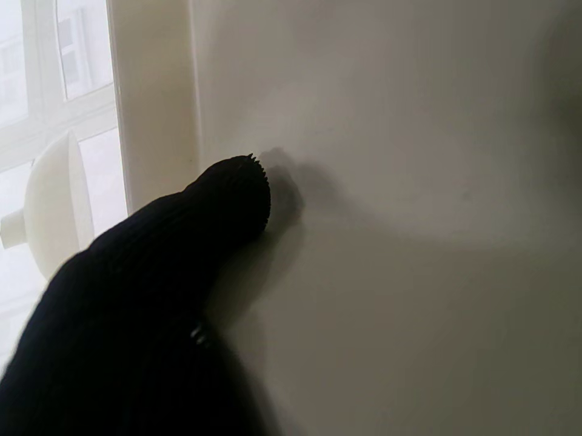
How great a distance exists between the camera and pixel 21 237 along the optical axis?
0.262m

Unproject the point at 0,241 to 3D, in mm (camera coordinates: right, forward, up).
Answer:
(-260, 265, -21)

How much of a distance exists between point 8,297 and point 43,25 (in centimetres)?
27.8

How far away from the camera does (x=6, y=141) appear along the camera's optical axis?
285 millimetres

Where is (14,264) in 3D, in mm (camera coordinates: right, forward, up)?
(-241, 259, -41)

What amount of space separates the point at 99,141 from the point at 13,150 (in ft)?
0.304

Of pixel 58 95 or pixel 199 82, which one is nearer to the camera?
pixel 199 82

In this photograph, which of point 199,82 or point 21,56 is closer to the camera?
point 199,82

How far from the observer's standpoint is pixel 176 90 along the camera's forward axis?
0.501ft

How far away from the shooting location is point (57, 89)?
0.293 metres

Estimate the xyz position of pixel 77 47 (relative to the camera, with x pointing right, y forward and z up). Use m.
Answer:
(-0.210, 0.303, 0.169)

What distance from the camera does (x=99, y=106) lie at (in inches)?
11.18

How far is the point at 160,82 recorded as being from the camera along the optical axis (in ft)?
0.496

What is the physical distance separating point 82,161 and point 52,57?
0.414ft

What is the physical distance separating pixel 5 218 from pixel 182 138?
24.0 centimetres

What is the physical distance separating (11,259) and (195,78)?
248 mm

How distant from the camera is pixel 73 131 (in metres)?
0.280

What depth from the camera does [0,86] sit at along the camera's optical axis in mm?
301

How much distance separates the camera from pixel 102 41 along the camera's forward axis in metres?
0.303
